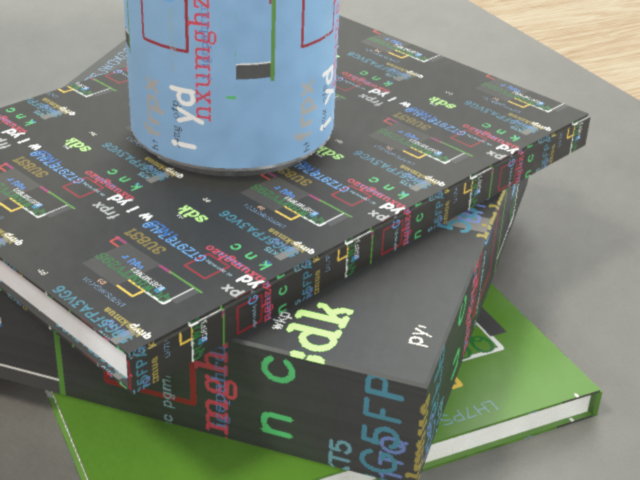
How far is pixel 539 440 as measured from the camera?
1.101ft

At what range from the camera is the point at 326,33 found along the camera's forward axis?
33.3 cm

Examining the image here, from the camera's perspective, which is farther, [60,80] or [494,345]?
[60,80]

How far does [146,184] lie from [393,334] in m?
0.092

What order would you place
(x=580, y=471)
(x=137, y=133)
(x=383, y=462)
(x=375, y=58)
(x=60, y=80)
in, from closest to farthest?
(x=383, y=462), (x=580, y=471), (x=137, y=133), (x=375, y=58), (x=60, y=80)

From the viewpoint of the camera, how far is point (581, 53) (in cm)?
283.2

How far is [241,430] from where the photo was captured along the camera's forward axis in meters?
0.311

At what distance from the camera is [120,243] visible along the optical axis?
1.015 ft

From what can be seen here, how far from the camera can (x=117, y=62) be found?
44.3 centimetres

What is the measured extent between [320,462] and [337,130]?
118mm

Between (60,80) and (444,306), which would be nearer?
(444,306)

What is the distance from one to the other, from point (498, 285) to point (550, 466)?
9.3cm

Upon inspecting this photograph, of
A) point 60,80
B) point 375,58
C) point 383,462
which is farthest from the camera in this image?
point 60,80

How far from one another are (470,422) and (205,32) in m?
0.136

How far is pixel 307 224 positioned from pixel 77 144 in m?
0.086

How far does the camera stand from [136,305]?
285 mm

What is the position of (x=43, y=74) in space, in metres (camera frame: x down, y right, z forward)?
(-0.081, -0.135, 0.542)

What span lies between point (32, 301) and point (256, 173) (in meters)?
0.081

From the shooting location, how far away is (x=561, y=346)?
14.77 inches

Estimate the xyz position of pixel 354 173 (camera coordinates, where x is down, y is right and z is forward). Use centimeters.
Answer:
(-2.1, 1.1, 34.8)

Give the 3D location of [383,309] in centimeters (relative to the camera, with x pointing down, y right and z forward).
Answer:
(1.9, 1.8, 30.9)

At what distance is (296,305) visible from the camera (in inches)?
12.15
